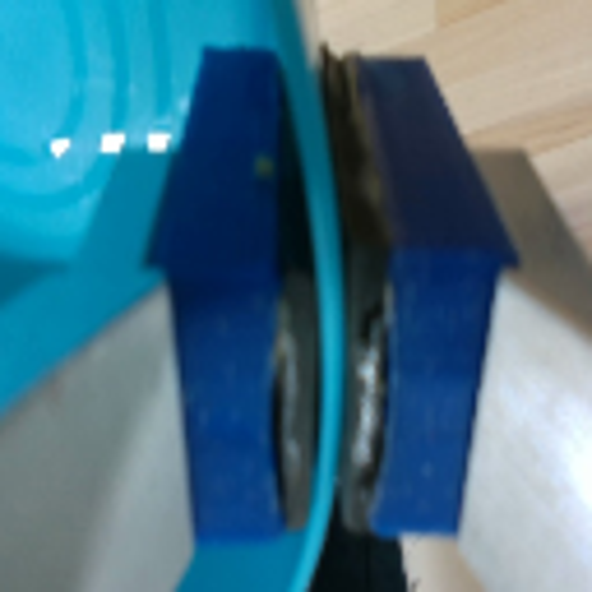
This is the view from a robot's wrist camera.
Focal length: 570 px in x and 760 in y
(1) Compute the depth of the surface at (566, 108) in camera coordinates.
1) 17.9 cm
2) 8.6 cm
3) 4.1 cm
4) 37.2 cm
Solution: 4
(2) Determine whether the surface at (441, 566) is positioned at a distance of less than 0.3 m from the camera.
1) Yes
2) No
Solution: 2
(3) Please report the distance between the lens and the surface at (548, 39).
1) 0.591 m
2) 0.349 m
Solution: 2
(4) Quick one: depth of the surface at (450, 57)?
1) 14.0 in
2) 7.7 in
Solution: 1
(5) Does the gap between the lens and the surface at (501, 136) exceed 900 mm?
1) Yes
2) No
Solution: 2
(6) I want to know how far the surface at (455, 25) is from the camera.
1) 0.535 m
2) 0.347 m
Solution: 2
